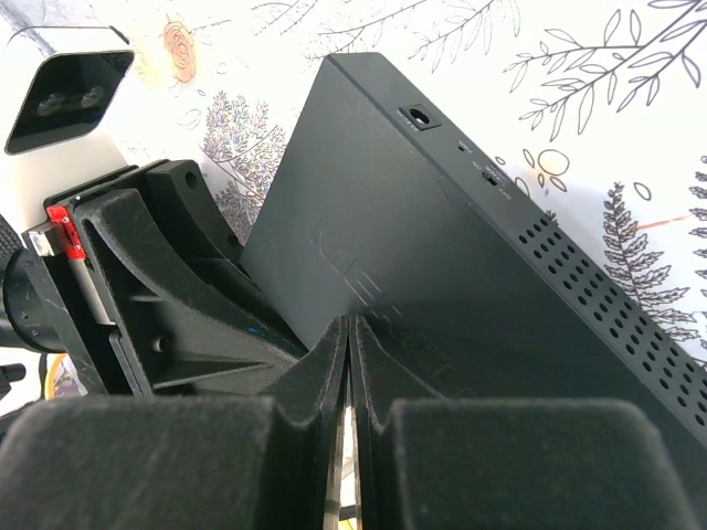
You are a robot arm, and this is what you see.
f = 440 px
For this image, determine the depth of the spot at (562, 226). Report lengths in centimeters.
About 12.0 centimeters

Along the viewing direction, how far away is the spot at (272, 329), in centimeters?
About 17.4 centimeters

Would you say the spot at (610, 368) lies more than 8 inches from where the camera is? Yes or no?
No

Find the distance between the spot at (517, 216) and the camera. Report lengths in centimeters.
About 11.1 centimeters

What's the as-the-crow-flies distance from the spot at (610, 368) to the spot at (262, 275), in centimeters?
About 12.5 centimeters

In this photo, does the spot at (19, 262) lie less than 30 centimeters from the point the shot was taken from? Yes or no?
Yes

